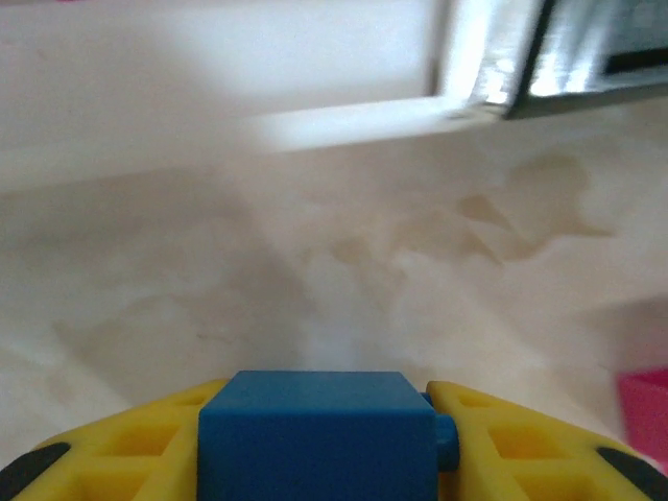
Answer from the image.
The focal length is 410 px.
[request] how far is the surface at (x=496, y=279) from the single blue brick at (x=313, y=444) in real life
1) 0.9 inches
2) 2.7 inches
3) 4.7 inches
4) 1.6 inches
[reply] 2) 2.7 inches
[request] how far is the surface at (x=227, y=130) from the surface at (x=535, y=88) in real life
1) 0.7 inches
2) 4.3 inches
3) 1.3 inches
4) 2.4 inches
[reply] 4) 2.4 inches
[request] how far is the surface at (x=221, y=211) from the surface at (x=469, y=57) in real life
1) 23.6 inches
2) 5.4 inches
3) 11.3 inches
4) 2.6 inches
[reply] 4) 2.6 inches
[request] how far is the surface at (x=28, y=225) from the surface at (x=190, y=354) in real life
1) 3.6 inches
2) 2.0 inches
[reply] 2) 2.0 inches
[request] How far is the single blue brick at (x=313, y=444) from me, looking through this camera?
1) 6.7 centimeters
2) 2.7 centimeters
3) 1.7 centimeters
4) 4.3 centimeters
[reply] 1) 6.7 centimeters
